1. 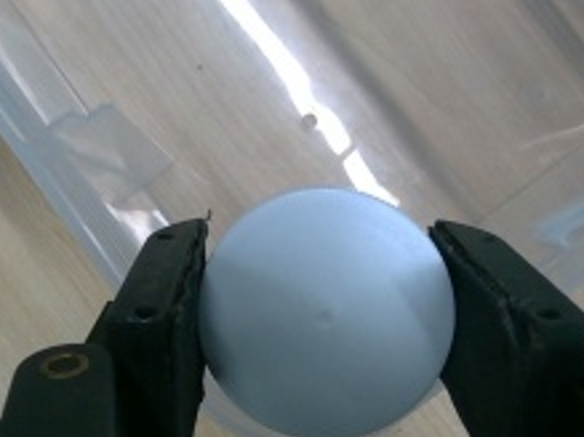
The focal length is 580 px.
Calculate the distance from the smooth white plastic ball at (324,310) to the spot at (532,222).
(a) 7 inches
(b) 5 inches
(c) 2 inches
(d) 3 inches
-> a
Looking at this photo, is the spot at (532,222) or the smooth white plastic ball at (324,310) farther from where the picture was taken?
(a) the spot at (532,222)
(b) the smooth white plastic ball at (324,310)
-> a
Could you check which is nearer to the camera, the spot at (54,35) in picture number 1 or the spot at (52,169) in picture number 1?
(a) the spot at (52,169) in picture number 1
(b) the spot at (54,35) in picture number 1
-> a
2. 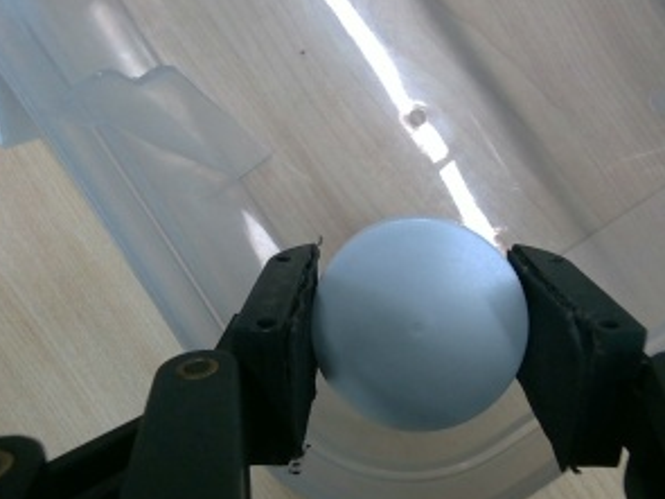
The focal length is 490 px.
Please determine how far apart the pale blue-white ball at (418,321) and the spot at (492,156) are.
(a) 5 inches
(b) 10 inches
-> a
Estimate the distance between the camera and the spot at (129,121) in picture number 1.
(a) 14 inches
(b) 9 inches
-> b
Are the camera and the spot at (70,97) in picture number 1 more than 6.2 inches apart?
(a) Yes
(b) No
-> a
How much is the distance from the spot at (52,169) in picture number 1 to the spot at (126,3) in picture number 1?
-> 5 inches
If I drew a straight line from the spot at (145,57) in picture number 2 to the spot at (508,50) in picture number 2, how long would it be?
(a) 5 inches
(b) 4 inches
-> a
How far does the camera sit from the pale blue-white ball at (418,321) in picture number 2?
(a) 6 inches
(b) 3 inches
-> b
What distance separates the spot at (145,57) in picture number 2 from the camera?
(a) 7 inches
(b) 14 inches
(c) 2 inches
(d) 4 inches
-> a
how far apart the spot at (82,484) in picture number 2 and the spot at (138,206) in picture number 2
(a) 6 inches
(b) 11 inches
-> a
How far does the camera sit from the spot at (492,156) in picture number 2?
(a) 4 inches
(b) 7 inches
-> b
